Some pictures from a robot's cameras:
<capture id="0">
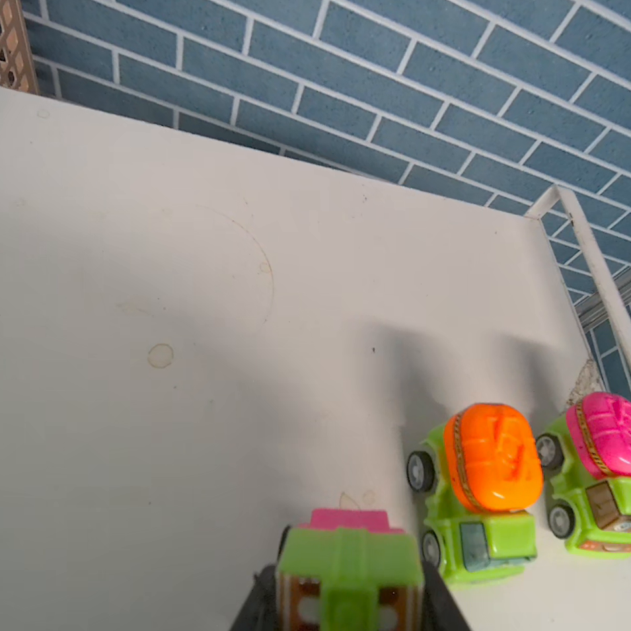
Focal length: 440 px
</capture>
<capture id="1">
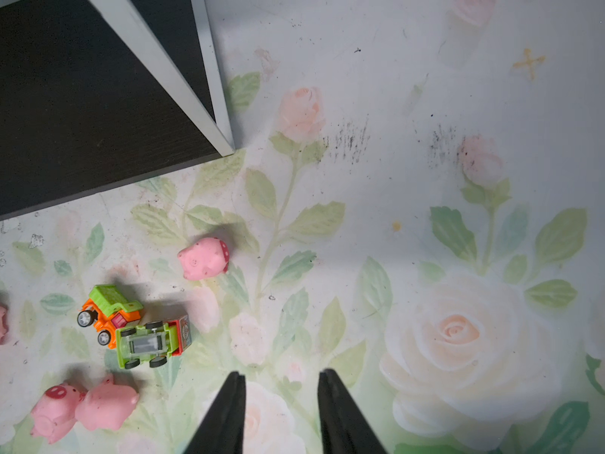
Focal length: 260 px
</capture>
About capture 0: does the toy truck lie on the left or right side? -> right
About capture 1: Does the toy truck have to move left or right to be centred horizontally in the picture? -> right
